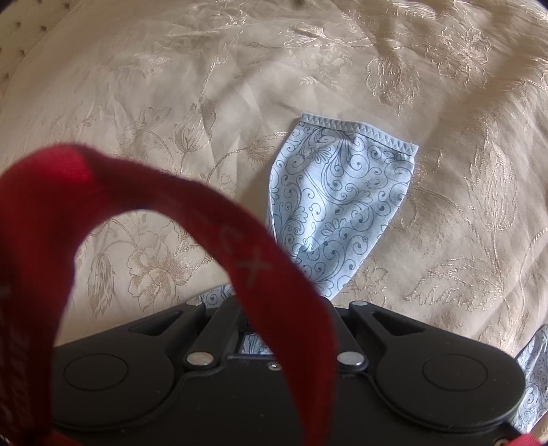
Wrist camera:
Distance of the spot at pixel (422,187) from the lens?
approx. 15.3 cm
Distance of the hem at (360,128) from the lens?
approx. 17.4 cm
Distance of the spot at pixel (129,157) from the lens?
approx. 23.3 cm
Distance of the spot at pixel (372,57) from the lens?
approx. 19.1 cm
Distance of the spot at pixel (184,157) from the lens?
approx. 21.4 cm
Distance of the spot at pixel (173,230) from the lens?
approx. 19.7 cm
